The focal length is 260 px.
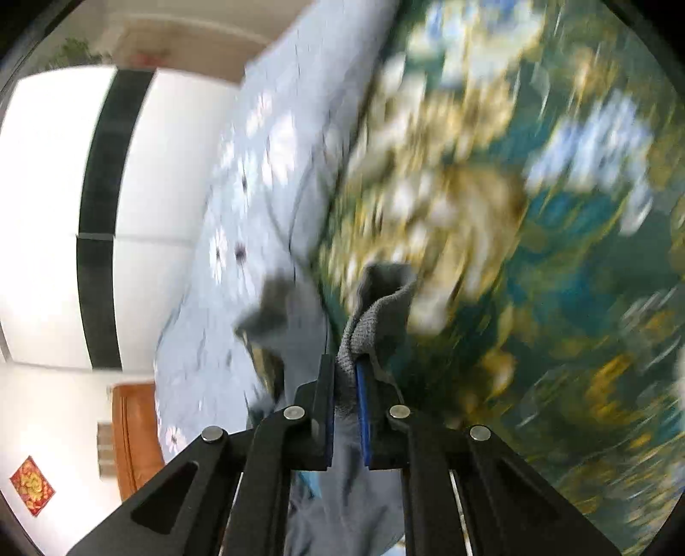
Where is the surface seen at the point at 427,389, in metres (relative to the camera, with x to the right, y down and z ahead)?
(0.071, 0.082, 0.202)

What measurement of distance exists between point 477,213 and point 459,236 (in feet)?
0.077

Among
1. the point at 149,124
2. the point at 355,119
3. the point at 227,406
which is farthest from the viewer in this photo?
the point at 149,124

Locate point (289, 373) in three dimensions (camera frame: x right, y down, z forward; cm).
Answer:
(-6.5, 10.1, 30.9)

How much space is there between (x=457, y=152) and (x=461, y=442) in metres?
0.208

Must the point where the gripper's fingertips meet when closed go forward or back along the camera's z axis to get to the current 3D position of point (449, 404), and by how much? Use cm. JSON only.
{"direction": "forward", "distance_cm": 5.4}

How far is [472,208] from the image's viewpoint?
17.3 cm

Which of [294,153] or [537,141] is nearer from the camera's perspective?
[537,141]

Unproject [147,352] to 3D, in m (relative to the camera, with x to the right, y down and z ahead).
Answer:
(-1.469, 0.458, 1.549)

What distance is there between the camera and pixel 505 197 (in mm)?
153

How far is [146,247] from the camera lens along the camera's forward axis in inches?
47.15

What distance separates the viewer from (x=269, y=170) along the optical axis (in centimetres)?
35.1

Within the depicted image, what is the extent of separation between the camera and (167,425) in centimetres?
85.6

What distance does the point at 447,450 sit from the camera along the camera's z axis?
0.060 meters

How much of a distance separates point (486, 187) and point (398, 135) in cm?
11.6

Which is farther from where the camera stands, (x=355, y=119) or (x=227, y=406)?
(x=227, y=406)

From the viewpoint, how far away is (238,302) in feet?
1.536

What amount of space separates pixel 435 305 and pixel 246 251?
332 mm

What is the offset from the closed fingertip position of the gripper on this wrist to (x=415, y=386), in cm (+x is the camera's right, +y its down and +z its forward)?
(6.2, 4.6, 8.1)

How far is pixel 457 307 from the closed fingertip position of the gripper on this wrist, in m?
0.105

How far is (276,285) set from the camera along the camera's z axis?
12.49 inches

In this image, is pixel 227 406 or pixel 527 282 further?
pixel 227 406

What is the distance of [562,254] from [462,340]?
0.097 m

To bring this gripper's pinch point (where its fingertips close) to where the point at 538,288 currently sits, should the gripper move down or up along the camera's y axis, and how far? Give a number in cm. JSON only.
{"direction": "up", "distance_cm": 3.9}

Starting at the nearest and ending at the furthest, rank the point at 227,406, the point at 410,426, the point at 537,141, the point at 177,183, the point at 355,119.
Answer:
the point at 410,426
the point at 537,141
the point at 355,119
the point at 227,406
the point at 177,183

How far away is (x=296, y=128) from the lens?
0.302 metres

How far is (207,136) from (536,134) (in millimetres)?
1393
